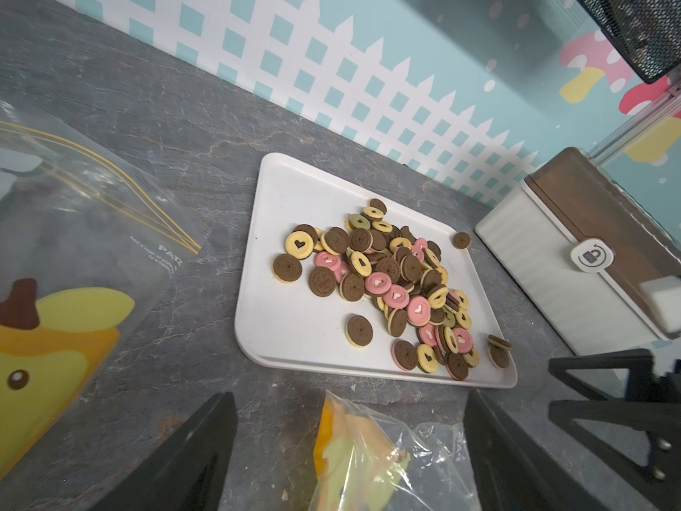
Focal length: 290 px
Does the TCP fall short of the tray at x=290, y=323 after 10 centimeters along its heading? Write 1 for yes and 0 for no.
1
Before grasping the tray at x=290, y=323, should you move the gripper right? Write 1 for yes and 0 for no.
0
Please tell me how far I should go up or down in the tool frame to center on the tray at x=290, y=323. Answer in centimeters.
Down by 9.5 centimeters
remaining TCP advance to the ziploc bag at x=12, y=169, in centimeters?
Approx. 11.0 centimeters
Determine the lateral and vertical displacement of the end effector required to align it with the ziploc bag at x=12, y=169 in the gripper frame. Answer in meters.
Left by 0.200 meters; up by 0.050 meters
